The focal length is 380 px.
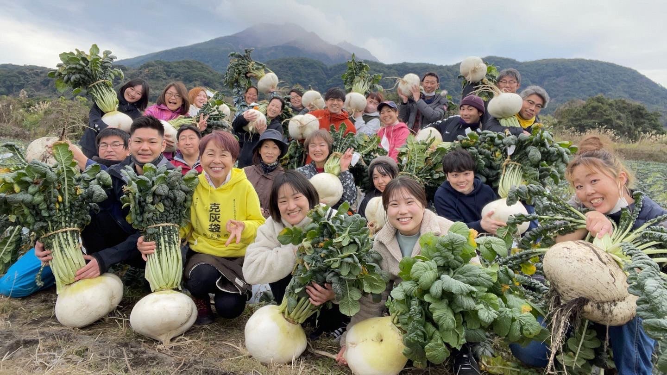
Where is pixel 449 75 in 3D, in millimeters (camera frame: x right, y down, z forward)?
(17515, -17024, 56969)

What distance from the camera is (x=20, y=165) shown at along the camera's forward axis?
2.97 m

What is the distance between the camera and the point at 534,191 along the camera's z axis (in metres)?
2.80

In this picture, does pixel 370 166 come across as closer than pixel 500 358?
No

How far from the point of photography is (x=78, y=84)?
5.25 meters

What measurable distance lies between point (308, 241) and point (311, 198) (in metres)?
0.58

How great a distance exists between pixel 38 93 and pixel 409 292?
40.2 metres

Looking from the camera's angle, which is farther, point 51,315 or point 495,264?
point 51,315

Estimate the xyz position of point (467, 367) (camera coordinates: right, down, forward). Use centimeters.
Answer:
(90, 121, 251)

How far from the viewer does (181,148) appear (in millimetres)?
4484

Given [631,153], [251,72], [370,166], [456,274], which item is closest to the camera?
[456,274]

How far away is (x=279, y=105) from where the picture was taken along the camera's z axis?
20.0ft

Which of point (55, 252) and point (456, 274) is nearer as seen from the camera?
point (456, 274)

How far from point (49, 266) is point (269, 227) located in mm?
2264

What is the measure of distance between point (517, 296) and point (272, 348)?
69.0 inches

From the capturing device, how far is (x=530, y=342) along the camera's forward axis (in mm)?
2455

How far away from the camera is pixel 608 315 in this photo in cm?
221

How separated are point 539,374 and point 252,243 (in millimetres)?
2422

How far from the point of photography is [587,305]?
7.41ft

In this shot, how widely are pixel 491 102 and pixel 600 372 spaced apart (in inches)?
121

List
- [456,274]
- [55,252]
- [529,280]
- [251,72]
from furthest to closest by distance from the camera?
[251,72], [55,252], [529,280], [456,274]

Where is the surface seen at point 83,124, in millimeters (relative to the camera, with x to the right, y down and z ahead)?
(-2474, -620, 3715)

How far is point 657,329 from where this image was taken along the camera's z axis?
175 centimetres
